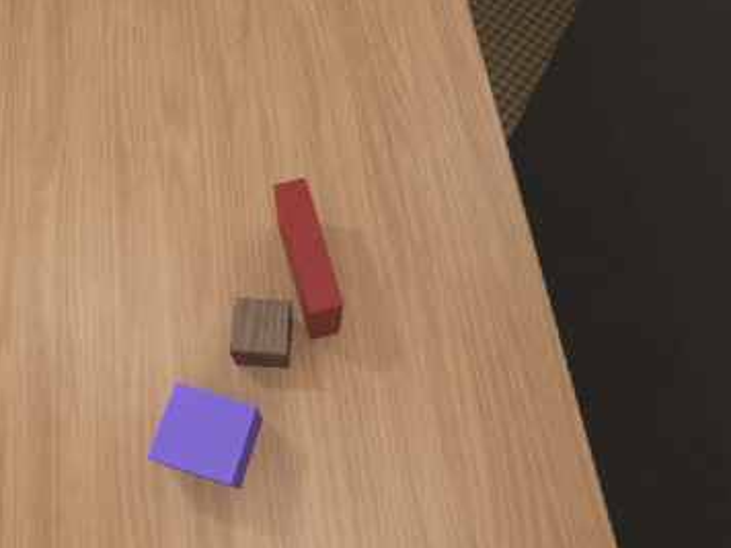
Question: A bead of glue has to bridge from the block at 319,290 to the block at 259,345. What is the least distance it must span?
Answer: 0.009 m

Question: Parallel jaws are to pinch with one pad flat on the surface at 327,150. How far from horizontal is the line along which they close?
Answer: 90 degrees

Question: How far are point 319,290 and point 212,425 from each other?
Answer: 0.121 m

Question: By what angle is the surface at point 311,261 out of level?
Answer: 0 degrees

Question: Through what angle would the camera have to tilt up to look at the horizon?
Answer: 66 degrees

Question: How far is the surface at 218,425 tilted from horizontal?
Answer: 0 degrees

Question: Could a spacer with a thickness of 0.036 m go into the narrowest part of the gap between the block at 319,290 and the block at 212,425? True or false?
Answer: true

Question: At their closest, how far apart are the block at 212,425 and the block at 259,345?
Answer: 0.035 m

